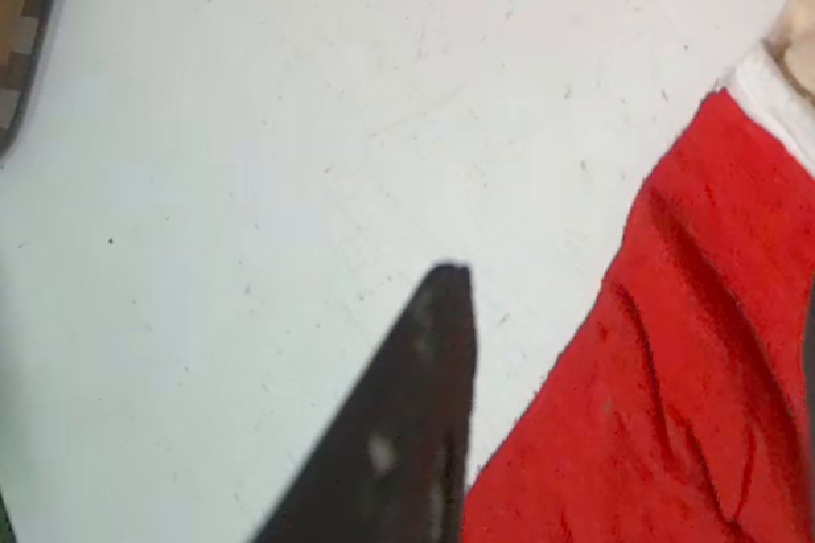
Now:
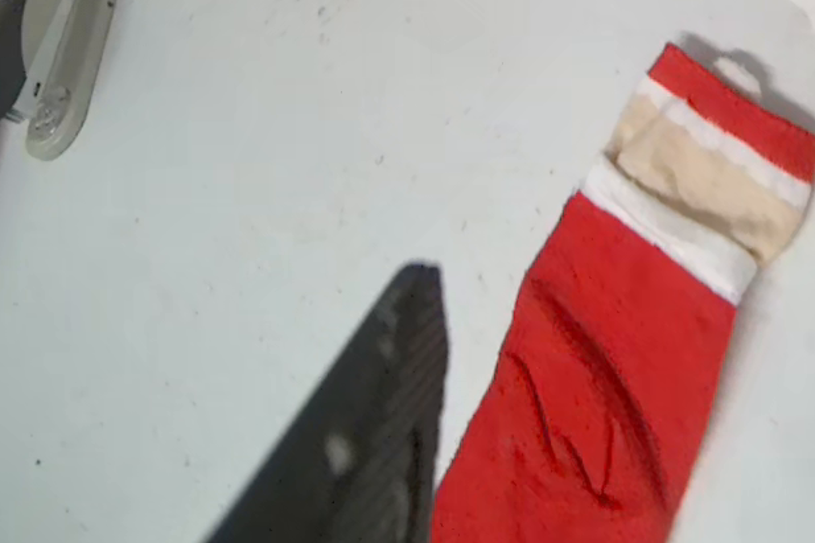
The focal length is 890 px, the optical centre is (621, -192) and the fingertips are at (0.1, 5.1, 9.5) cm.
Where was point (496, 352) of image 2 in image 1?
[597, 279]
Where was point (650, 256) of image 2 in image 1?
out of view
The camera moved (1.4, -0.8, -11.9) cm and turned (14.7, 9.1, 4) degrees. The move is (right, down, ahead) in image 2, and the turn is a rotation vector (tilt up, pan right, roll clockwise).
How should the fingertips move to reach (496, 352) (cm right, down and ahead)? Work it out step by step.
Same point in image 1: (597, 279)
Lens distortion: small
Without the rotation = (597, 279) rotated by (-14.7, -9.1, -4) degrees = (483, 644)
Shift in y = 644 − 352 = 292 px
Pixels from centre = 644 − (-192) = 836 px
Depth = (focal length × move down − pixels from centre × move ahead) ÷ shift = (890 × (-0.8) − 836 × (-11.9)) ÷ 292 = (-712 − (-9948.4)) ÷ 292 = 9236.4 ÷ 292 = 31.6 cm
Right of the camera ≈ -4.5 cm
Down from the camera ≈ 18.0 cm
From the fingertips = (right, down, depth) − fingertips = (-4.5, 18.0, 31.6) − (0.1, 5.1, 9.5) = (-4.6, 12.9, 22.1) cm
Between the fingers? no
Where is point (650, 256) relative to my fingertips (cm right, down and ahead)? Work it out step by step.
Same point in image 1: out of view, so can't triangulate
Depth ≈ 30.2 cm
Right of the camera ≈ 1.0 cm
Down from the camera ≈ 14.2 cm
From the fingertips = (right, down, depth) − fingertips = (1.0, 14.2, 30.2) − (0.1, 5.1, 9.5) = (0.9, 9.1, 20.7) cm
Between the fingers? no
